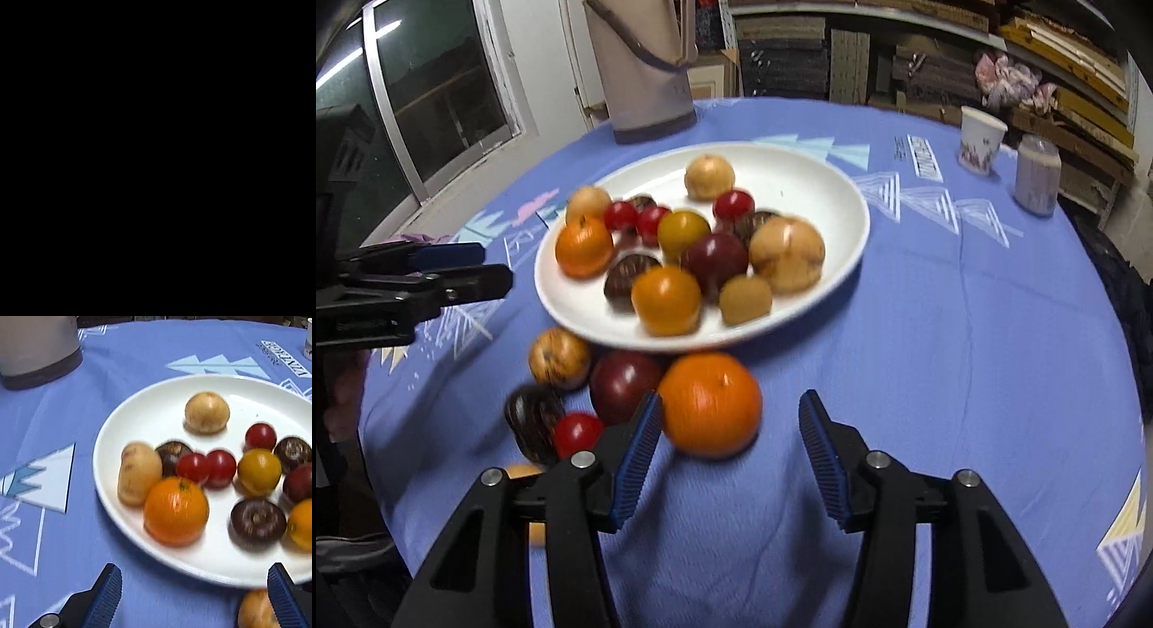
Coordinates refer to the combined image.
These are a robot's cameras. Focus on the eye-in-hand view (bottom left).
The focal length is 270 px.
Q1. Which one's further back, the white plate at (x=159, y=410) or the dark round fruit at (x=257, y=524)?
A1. The white plate.

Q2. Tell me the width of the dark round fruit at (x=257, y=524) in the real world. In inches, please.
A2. 1.7 inches.

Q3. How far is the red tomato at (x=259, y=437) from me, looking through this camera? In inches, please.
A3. 9.8 inches.

